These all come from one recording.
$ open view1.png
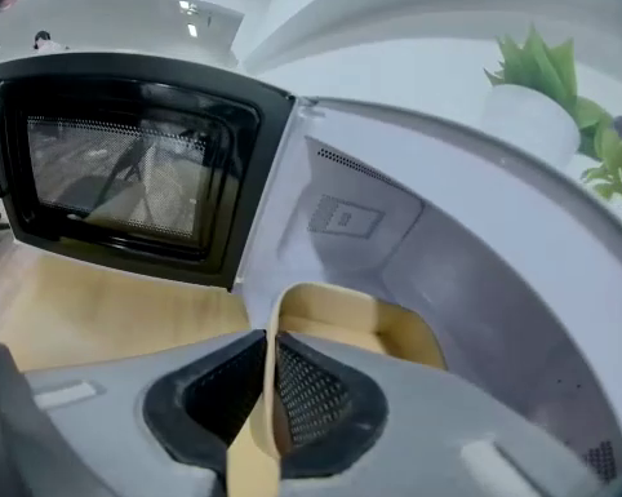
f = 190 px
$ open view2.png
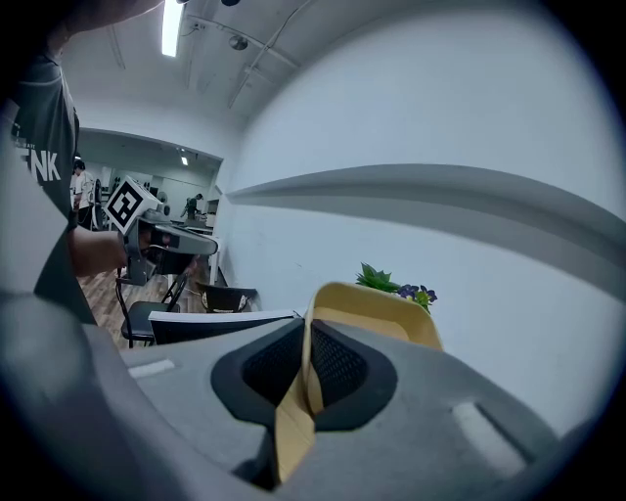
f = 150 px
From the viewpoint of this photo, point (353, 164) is 49.2 cm away.
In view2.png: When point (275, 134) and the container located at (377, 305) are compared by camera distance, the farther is point (275, 134).
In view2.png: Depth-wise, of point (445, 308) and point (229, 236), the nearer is point (445, 308).
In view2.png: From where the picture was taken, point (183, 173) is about 348.1 cm away.
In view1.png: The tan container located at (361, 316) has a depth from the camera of 17.2 cm.
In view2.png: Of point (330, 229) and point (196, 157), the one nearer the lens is point (330, 229).
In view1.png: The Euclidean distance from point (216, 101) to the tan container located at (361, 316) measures 22.6 cm.
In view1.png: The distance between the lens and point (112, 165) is 12.9 cm.
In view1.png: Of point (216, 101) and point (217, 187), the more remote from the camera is point (217, 187).
